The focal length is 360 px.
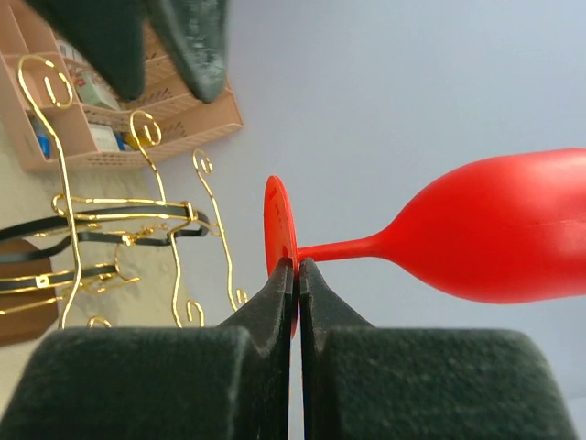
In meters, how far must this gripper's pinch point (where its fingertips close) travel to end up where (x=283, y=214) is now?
0.021

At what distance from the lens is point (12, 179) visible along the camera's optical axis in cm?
52.0

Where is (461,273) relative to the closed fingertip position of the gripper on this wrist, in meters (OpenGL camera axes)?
(0.077, -0.007, -0.018)

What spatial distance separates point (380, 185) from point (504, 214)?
0.650 m

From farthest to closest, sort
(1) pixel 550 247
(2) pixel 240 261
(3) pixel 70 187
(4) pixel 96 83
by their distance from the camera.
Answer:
(2) pixel 240 261 → (4) pixel 96 83 → (3) pixel 70 187 → (1) pixel 550 247

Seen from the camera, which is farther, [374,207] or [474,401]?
[374,207]

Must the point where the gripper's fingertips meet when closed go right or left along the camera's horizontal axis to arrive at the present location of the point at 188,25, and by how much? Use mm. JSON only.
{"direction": "left", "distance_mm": 37}

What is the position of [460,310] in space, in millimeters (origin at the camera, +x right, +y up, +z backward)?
(368, -195, -817)

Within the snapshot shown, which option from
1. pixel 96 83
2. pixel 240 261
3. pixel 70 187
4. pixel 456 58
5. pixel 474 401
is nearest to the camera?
pixel 474 401

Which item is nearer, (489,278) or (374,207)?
(489,278)

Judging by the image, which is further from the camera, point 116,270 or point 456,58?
point 456,58

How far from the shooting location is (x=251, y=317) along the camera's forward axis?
0.085 meters

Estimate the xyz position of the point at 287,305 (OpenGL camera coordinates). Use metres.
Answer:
(-0.003, -0.021, -0.093)

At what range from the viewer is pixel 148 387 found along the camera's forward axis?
3.1 centimetres

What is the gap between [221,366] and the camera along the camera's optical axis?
0.033 m

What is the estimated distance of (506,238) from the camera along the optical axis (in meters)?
0.159

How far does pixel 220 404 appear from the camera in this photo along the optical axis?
0.101 feet

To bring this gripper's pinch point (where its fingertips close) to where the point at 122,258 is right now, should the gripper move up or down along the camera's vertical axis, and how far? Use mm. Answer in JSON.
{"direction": "down", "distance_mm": 48}

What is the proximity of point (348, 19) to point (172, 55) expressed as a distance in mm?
743

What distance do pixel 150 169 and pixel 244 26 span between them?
391 mm

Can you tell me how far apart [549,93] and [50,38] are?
907 millimetres

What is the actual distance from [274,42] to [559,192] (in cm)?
74.3

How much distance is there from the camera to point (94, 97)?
65.3cm

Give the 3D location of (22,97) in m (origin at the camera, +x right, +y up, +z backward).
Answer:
(-0.416, 0.191, -0.534)

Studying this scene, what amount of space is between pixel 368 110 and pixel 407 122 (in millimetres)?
88

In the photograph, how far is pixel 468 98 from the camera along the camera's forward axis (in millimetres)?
740

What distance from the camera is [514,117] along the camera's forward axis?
0.731 m
